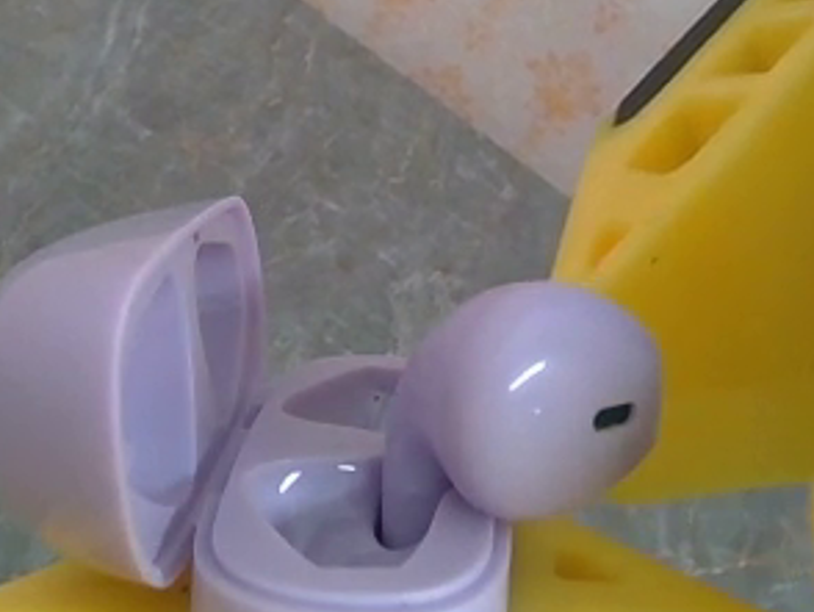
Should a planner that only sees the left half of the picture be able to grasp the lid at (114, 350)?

yes

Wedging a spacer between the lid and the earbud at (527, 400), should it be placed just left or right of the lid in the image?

right

